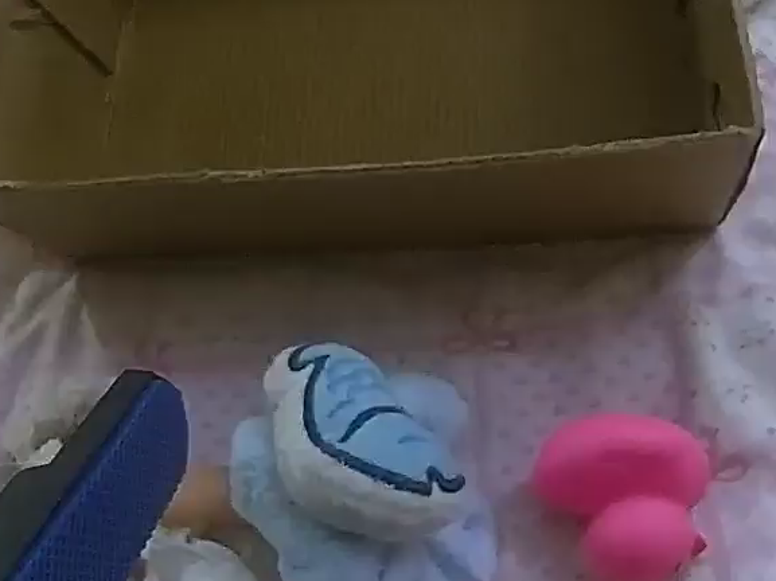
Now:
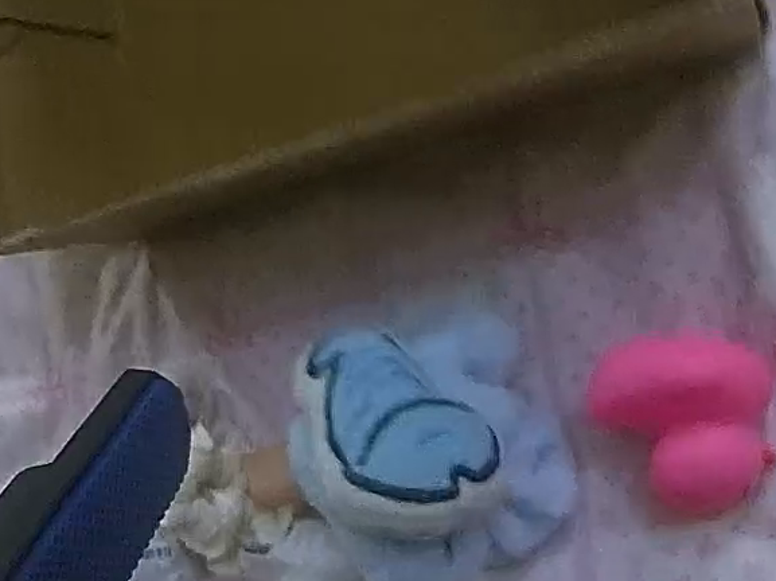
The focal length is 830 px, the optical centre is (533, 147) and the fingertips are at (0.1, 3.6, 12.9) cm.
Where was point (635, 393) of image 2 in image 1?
[587, 458]
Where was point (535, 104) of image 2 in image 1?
[514, 227]
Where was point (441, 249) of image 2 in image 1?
[394, 333]
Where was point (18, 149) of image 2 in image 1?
[8, 116]
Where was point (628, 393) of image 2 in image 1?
[580, 458]
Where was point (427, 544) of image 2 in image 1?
[374, 549]
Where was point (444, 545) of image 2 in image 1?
[383, 560]
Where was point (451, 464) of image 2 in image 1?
[427, 465]
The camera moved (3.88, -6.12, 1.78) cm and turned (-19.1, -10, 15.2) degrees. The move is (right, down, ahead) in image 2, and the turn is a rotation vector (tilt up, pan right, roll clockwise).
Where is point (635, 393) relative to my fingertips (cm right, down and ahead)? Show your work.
In image 1: (587, 458)
Lens distortion: significant, but it mostly cancels in the depth
Corrected for the turn = (587, 458) rotated by (19.1, 10, -15.2) degrees = (770, 133)
Shift in y = 133 − 393 = -260 px
Pixels from centre = 133 − 147 = -14 px
Depth = (focal length × move down − pixels from centre × move ahead) / shift = (830 × (-6.12) − (-14) × 1.78) / (-260) = (-5079.6 − (-24.92)) / (-260) = -5054.68 / (-260) = 19.4 cm
Right of the camera ≈ 2.5 cm
Down from the camera ≈ 6.0 cm
From the fingertips = (right, down, depth) − fingertips = (2.5, 6.0, 19.4) − (0.1, 3.6, 12.9) = (2.4, 2.4, 6.5) cm
Would the fingertips close on that exact spot? no
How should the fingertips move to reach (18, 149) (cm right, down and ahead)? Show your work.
In image 1: (8, 116)
Lens distortion: too large to triangulate
Estimated depth ≈ 28.9 cm
Right of the camera ≈ -20.8 cm
Down from the camera ≈ 0.1 cm
From the fingertips = (right, down, depth) − fingertips = (-20.8, 0.1, 28.9) − (0.1, 3.6, 12.9) = (-20.9, -3.5, 16.0) cm
Would the fingertips close on that exact spot? no
